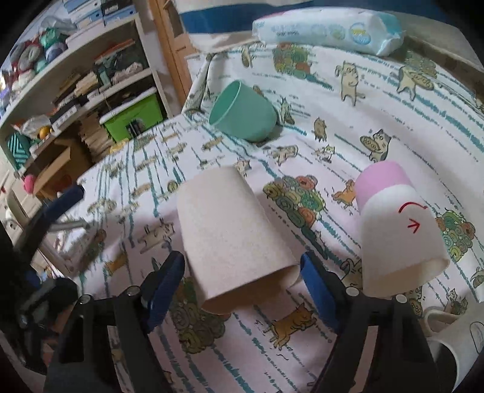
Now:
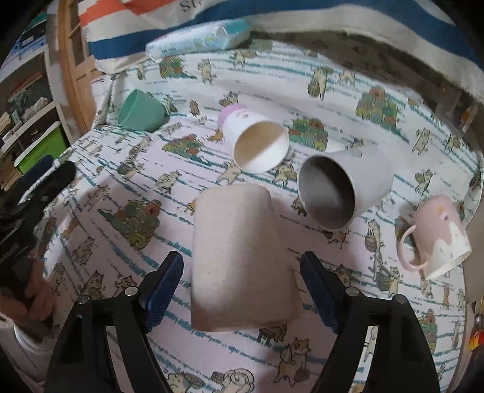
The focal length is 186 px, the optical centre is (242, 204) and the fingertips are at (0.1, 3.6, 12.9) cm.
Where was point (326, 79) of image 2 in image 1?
out of view
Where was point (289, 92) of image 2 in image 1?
[465, 175]
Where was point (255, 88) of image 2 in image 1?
[422, 143]
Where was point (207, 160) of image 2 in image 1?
[325, 245]
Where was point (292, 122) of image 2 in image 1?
[444, 211]
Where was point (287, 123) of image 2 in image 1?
[437, 209]
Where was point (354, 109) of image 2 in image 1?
out of view
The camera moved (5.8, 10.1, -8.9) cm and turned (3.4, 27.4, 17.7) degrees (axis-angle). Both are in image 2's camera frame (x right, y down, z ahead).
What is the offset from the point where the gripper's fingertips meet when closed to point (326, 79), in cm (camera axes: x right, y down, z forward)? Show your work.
Match in image 1: out of view, so can't triangulate
Estimated depth ≈ 20.7 cm
Right of the camera ≈ 12.4 cm
Down from the camera ≈ -18.4 cm
Offset = (right, down, depth) − fingertips = (12.4, -18.4, 20.7) − (0.1, 3.6, 12.9) = (12.3, -22.0, 7.8) cm
If I closed now, would that point be between the fingertips? no
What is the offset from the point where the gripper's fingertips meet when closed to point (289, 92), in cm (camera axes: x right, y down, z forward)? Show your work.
Match in image 1: (465, 175)
Lens distortion: too large to triangulate
Estimated depth ≈ 24.6 cm
Right of the camera ≈ 7.5 cm
Down from the camera ≈ -17.5 cm
Offset = (right, down, depth) − fingertips = (7.5, -17.5, 24.6) − (0.1, 3.6, 12.9) = (7.4, -21.1, 11.7) cm
If I closed now, would that point be between the fingertips? no
